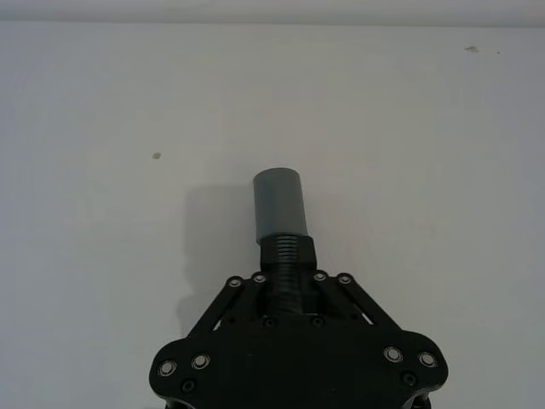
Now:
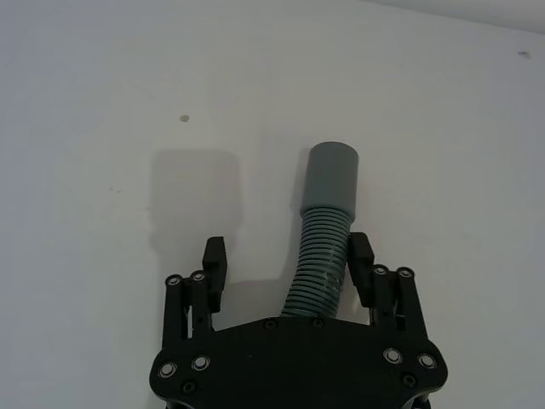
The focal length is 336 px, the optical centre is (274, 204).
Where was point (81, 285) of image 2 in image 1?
[68, 315]
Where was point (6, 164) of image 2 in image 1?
[0, 218]
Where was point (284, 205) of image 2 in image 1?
[246, 221]
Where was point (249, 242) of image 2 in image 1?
[216, 259]
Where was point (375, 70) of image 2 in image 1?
[323, 85]
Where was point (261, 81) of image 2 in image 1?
[219, 112]
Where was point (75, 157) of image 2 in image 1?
[59, 203]
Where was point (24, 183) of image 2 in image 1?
[16, 233]
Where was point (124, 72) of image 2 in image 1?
[99, 122]
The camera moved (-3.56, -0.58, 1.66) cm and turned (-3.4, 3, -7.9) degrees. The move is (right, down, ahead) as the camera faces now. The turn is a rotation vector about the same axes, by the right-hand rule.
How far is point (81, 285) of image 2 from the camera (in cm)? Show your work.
Match in image 1: (68, 315)
Lens distortion: small
With the camera's turn undone = (68, 315) rotated by (3.4, -3, 7.9) degrees = (34, 266)
Disparity in x = 34 - 81 = -47 px
Pixels from centre = 34 - 274 = -240 px
Depth = (focal length · move right - pixels from centre · move ahead) / disparity = (336 · (-3.56) - (-240) · 1.66) / (-47) = (-1196.16 - (-398.4)) / (-47) = -797.76 / (-47) = 17.0 cm
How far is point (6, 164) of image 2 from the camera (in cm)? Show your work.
Match in image 1: (0, 218)
Lens distortion: small
With the camera's turn undone = (0, 218) rotated by (3.4, -3, 7.9) degrees = (-29, 157)
Disparity in x = -29 - 6 = -35 px
Pixels from centre = -29 - 274 = -303 px
Depth = (focal length · move right - pixels from centre · move ahead) / disparity = (336 · (-3.56) - (-303) · 1.66) / (-35) = (-1196.16 - (-502.98)) / (-35) = -693.18 / (-35) = 19.8 cm
